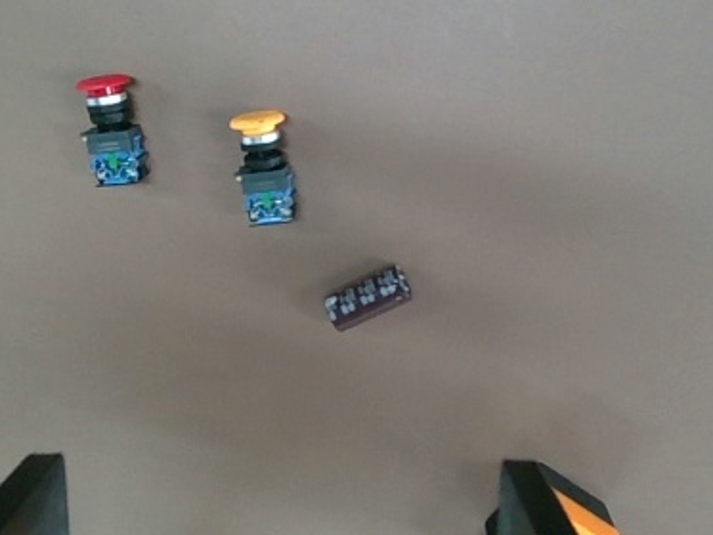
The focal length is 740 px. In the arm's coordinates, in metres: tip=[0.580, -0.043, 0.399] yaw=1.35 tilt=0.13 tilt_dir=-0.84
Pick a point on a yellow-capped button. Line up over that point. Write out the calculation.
Yellow-capped button: pixel (260, 121)
Going straight down, the gripper lands at: (360, 169)
Offset right in the picture ≈ -0.068 m
Offset up in the picture ≈ 0.040 m
Picture right, in the arm's axes = (cos(yaw), sin(yaw)) = (cos(1.35), sin(1.35)) = (0.219, 0.976)
Picture up, in the arm's axes = (-sin(yaw), cos(yaw)) = (-0.976, 0.219)
Move = offset right × picture right + offset up × picture up = -0.068 × (0.219, 0.976) + 0.040 × (-0.976, 0.219) = (-0.054, -0.058) m
Target = tip + move = (0.580, -0.043) + (-0.054, -0.058) = (0.526, -0.101) m
Length of the move = √((-0.054)² + (-0.058)²) = 0.079 m
Lined up already (within 0.02 m)? 0.079 ≥ 0.02, so no
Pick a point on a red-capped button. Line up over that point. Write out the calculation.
Red-capped button: pixel (115, 83)
Going straight down, the gripper lands at: (360, 169)
Offset right in the picture ≈ -0.173 m
Offset up in the picture ≈ 0.067 m
Picture right, in the arm's axes = (cos(yaw), sin(yaw)) = (cos(1.35), sin(1.35)) = (0.219, 0.976)
Picture up, in the arm's axes = (-sin(yaw), cos(yaw)) = (-0.976, 0.219)
Move = offset right × picture right + offset up × picture up = -0.173 × (0.219, 0.976) + 0.067 × (-0.976, 0.219) = (-0.103, -0.154) m
Target = tip + move = (0.580, -0.043) + (-0.103, -0.154) = (0.477, -0.197) m
Length of the move = √((-0.103)² + (-0.154)²) = 0.185 m
Lined up already (within 0.02 m)? 0.185 ≥ 0.02, so no
